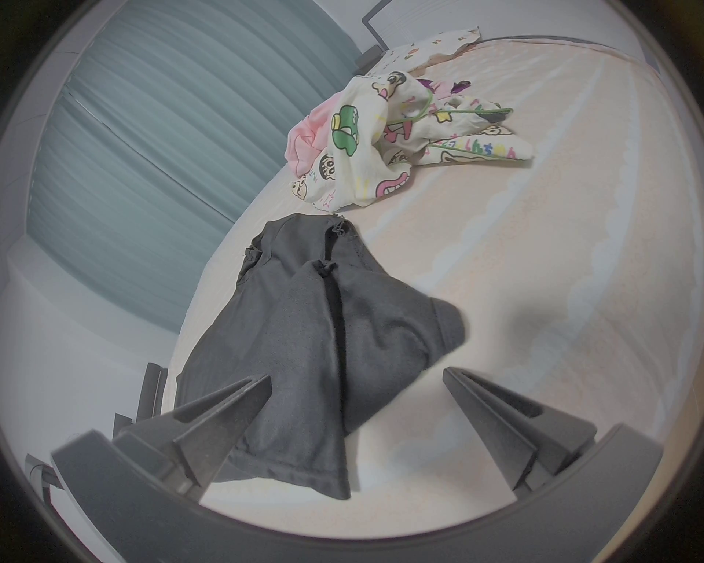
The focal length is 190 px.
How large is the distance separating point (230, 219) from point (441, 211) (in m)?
1.687

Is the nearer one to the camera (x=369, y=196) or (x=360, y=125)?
(x=360, y=125)

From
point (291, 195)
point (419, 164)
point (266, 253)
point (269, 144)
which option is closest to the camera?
point (419, 164)

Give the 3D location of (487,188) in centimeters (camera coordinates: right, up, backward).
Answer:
(10.4, 7.2, -11.8)

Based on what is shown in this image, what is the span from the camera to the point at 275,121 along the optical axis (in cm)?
106.3

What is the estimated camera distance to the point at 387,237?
0.523 ft

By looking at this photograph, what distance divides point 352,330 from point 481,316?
0.079 metres

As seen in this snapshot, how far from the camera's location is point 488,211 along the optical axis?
0.361 feet

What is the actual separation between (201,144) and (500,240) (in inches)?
68.69

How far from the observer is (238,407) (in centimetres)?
6.0

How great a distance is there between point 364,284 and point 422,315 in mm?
44

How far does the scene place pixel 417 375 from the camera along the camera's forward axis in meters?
0.088

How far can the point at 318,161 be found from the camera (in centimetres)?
21.9

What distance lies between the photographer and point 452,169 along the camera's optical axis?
0.150 m

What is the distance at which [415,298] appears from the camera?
10.6 centimetres

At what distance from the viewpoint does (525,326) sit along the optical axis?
0.228 ft

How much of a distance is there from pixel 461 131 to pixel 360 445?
0.818 ft

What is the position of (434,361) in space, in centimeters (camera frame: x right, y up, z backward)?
(4.2, -4.1, -8.9)

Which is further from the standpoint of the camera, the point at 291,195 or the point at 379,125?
the point at 291,195

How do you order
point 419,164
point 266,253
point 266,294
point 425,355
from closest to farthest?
point 425,355 < point 419,164 < point 266,294 < point 266,253

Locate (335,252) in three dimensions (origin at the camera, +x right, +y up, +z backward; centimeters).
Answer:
(-1.7, 2.9, -18.6)

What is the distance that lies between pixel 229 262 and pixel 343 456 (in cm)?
62.7

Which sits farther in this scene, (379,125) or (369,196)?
(369,196)
